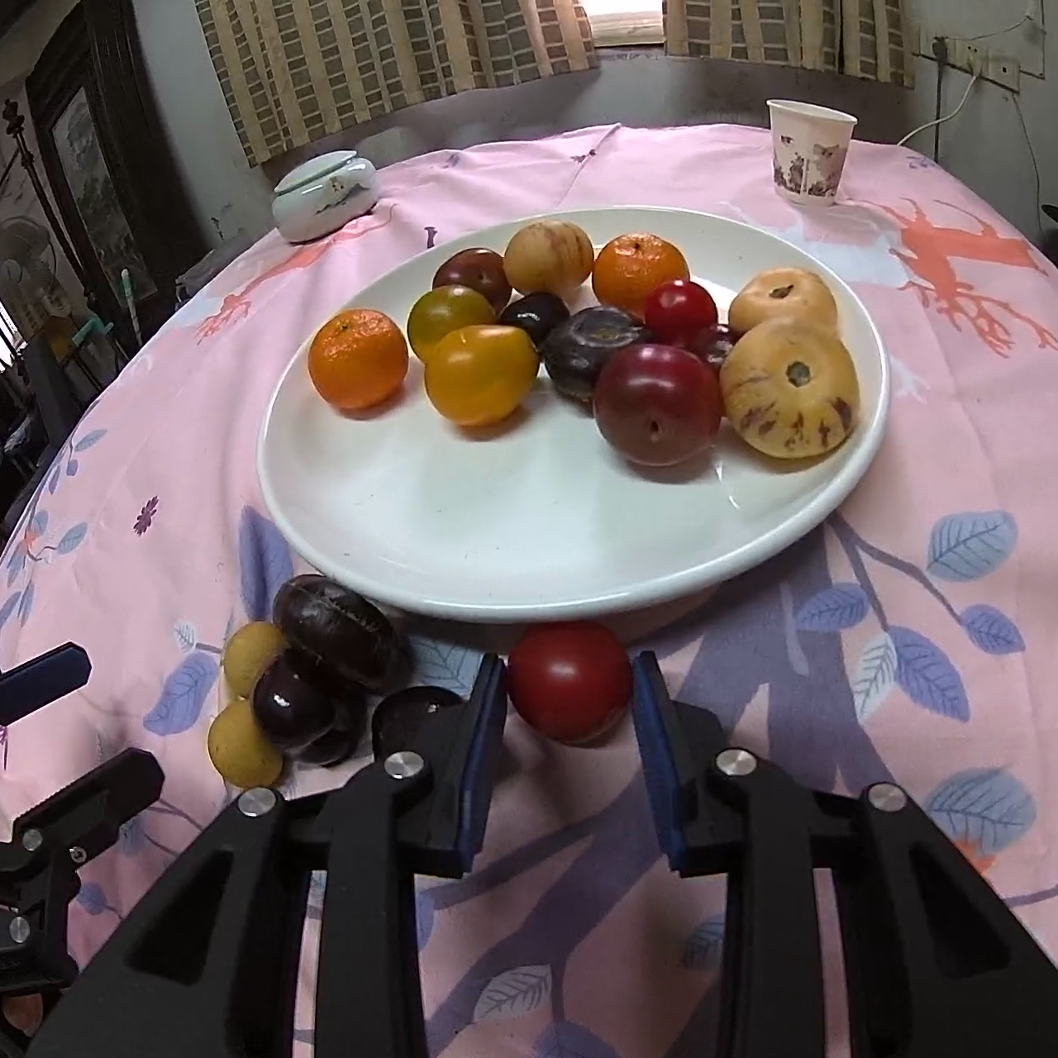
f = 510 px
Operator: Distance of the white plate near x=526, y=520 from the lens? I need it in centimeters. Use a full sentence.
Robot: The camera is separated from the white plate near x=526, y=520 by 16.6 centimeters.
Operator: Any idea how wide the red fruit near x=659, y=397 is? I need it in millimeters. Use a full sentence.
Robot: The true width of the red fruit near x=659, y=397 is 40 millimeters.
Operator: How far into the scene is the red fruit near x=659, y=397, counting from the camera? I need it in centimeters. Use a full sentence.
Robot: Along the camera's viewing axis, the red fruit near x=659, y=397 is 14.4 centimeters out.
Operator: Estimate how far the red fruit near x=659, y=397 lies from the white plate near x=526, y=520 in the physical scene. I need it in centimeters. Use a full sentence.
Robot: In the real scene, the white plate near x=526, y=520 and the red fruit near x=659, y=397 are separated by 5.8 centimeters, point to point.
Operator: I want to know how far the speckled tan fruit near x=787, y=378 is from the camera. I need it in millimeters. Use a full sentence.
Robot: The distance between the lens and the speckled tan fruit near x=787, y=378 is 137 millimeters.
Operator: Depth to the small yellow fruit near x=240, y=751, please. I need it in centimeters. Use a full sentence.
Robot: The small yellow fruit near x=240, y=751 sits 11.7 centimeters from the camera.
